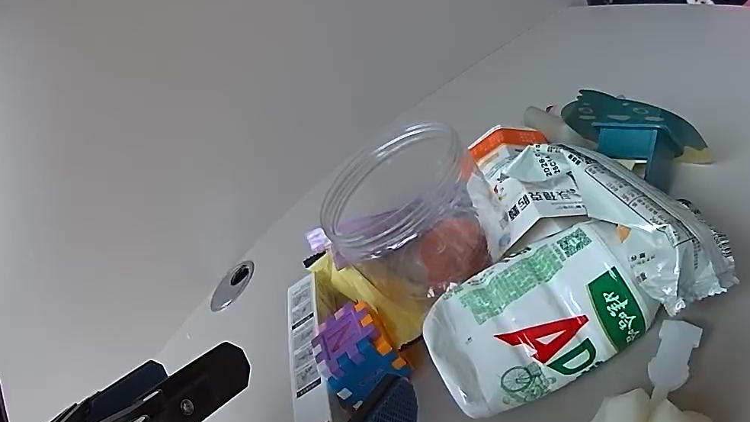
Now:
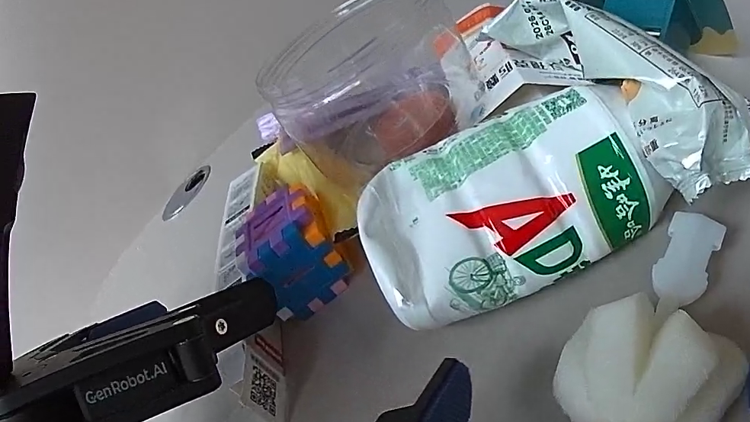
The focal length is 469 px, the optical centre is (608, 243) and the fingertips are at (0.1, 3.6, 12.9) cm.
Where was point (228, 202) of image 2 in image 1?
[290, 308]
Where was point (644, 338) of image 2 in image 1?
[641, 419]
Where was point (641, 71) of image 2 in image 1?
[630, 219]
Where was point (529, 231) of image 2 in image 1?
[556, 345]
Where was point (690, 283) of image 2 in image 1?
[676, 374]
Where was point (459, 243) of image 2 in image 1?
[505, 356]
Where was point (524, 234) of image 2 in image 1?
[553, 347]
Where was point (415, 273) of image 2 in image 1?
[474, 380]
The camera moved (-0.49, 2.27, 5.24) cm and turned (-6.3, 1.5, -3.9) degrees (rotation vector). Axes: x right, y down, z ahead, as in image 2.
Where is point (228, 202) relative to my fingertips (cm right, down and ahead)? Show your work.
Same point in image 1: (290, 308)
Lens distortion: too large to triangulate
Depth by eye ≈ 19.4 cm
Right of the camera ≈ -21.0 cm
Down from the camera ≈ -2.3 cm
Offset = (right, down, depth) - fingertips = (-21.0, -2.3, 19.4) - (0.1, 3.6, 12.9) = (-21.1, -5.9, 6.5) cm
Would closing now pinch that exact spot? no
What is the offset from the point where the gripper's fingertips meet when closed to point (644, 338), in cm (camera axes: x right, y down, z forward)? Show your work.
Same point in image 1: (641, 419)
Lens distortion: too large to triangulate
Depth by eye ≈ 11.1 cm
Right of the camera = (x - centre x) × depth / focal length = (644 - 608) × 11.1 / 469 = 0.9 cm
Down from the camera = (y - centre y) × depth / focal length = (338 - 243) × 11.1 / 469 = 2.2 cm
Offset = (right, down, depth) - fingertips = (0.9, 2.2, 11.1) - (0.1, 3.6, 12.9) = (0.8, -1.4, -1.8) cm
Would closing now pinch that exact spot? maybe
